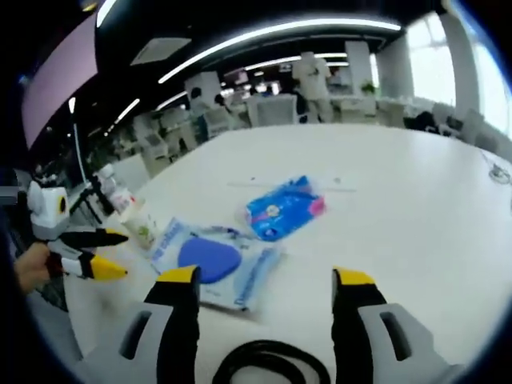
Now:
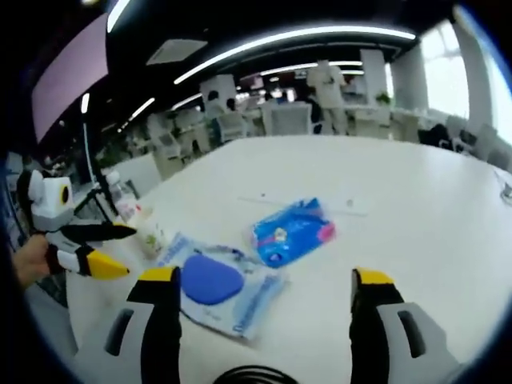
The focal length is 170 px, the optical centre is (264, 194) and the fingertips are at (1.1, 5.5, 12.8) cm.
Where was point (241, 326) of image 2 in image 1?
[242, 298]
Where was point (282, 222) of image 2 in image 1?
[274, 199]
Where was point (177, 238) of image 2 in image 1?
[172, 223]
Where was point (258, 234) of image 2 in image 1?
[252, 210]
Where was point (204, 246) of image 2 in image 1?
[199, 228]
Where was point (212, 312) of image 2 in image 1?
[212, 289]
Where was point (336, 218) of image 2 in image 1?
[325, 194]
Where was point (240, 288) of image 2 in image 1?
[238, 264]
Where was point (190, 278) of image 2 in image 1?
[188, 260]
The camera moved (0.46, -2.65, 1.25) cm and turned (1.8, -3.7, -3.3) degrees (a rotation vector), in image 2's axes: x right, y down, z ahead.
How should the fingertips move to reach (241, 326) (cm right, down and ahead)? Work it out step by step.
Same point in image 1: (242, 298)
Lens distortion: too large to triangulate
Estimated depth ~ 14.2 cm
Right of the camera ~ -2.5 cm
Down from the camera ~ 14.2 cm
Offset = (right, down, depth) - fingertips = (-2.5, 14.2, 14.2) - (1.1, 5.5, 12.8) = (-3.6, 8.7, 1.4) cm
If I closed now, would that point be between the fingertips? no
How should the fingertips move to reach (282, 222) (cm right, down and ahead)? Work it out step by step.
Same point in image 1: (274, 199)
Lens distortion: small
Corrected for the turn = (274, 199) rotated by (-1.8, 3.7, 3.3) degrees = (285, 205)
Parallax in y = 205 - 222 = -17 px
Pixels from centre = 205 - 194 = 11 px
Depth = (focal length * move down - pixels from centre * move ahead) / parallax = (170 * (-2.65) - 11 * 1.25) / (-17) = (-450.5 - 13.75) / (-17) = -464.25 / (-17) = 27.3 cm
Right of the camera = (x - centre x) * depth / focal length = (282 - 264) * 27.3 / 170 = 2.9 cm
Down from the camera = (y - centre y) * depth / focal length = (222 - 194) * 27.3 / 170 = 4.5 cm
Offset = (right, down, depth) - fingertips = (2.9, 4.5, 27.3) - (1.1, 5.5, 12.8) = (1.8, -1.0, 14.5) cm
If I closed now, would that point be between the fingertips? no
